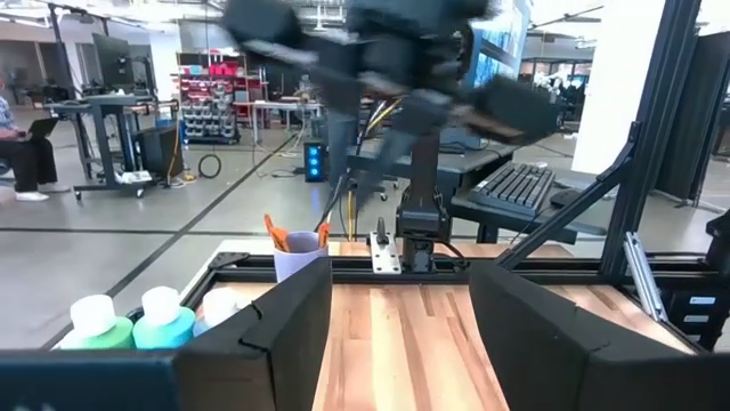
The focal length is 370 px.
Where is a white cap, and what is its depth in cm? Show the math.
Pixel: (92, 309)
Opposite edges: (88, 296), (97, 335)
Size in the image = √((97 - 88)² + (335 - 296)²) = 40 px
True size ≈ 3.4 cm
Depth = focal length · true size / size in the image = 370 · 3.4 / 40 = 31.4 cm
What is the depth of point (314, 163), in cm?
439.3
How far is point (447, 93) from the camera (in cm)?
21.7
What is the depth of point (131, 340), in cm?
30.9
